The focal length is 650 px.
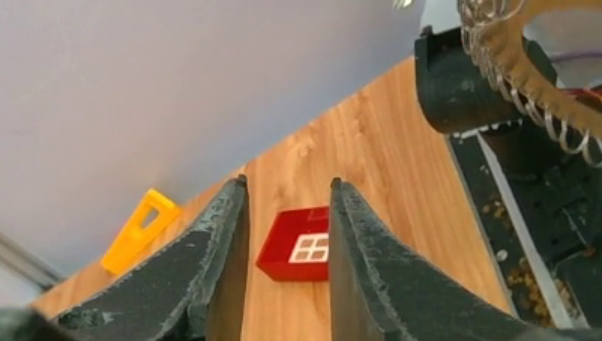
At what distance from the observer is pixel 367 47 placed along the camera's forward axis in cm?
82.3

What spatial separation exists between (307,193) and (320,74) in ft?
0.634

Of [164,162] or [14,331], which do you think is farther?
[164,162]

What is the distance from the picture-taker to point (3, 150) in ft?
2.961

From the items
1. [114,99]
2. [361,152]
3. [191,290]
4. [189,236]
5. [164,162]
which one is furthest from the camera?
[164,162]

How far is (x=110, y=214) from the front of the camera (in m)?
0.981

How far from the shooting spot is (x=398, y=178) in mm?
644

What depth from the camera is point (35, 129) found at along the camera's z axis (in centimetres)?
88.3

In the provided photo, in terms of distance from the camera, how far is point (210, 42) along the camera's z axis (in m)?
0.811

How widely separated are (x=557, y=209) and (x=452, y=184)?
11.7 centimetres

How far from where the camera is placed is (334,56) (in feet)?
2.723

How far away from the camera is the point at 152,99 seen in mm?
860

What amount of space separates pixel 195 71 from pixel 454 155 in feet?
1.232

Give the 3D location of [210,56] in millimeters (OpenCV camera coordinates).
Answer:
(-115, -147, 824)

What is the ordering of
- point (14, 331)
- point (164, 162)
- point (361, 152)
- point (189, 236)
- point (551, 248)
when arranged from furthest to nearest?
point (164, 162)
point (361, 152)
point (551, 248)
point (189, 236)
point (14, 331)

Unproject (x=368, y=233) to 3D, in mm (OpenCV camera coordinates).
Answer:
(11, 10, 110)

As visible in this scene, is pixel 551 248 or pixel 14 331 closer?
pixel 14 331

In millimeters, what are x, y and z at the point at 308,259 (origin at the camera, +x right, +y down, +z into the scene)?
(7, 85, 645)

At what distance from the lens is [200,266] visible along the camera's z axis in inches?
3.68

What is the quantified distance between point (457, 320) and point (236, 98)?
2.637 ft

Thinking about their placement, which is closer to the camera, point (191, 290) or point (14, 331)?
point (14, 331)

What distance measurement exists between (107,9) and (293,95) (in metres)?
0.260

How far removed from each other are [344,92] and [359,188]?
0.748ft
